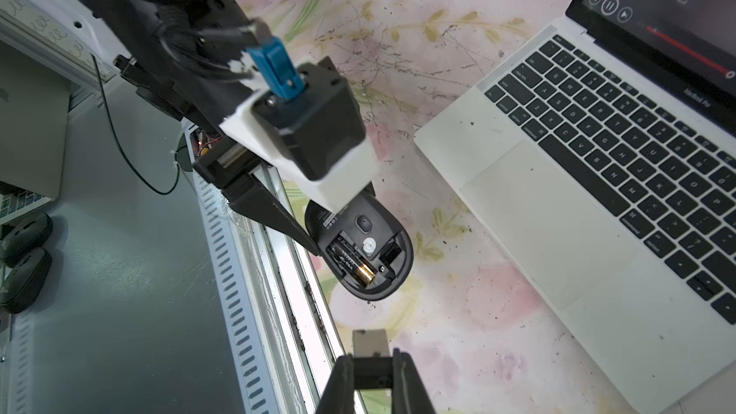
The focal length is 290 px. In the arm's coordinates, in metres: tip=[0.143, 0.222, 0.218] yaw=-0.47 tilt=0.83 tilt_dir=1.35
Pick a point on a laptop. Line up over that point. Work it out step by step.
Laptop: pixel (610, 152)
Where the gripper would land: (372, 369)
Offset right in the picture ~ 0.182 m
Offset up in the picture ~ 0.153 m
Picture right, in the arm's axes = (cos(yaw), sin(yaw)) = (cos(-0.47), sin(-0.47)) = (0.892, -0.453)
Picture up, in the arm's axes = (-sin(yaw), cos(yaw)) = (0.453, 0.892)
Move = offset right * picture right + offset up * picture up = 0.182 * (0.892, -0.453) + 0.153 * (0.453, 0.892) = (0.232, 0.054) m
Goal = tip + move = (0.143, 0.222) + (0.232, 0.054) = (0.375, 0.276) m
Length of the move = sqrt(0.232**2 + 0.054**2) = 0.238 m
Lined up to begin with (within 0.02 m)? 0.238 >= 0.02, so no
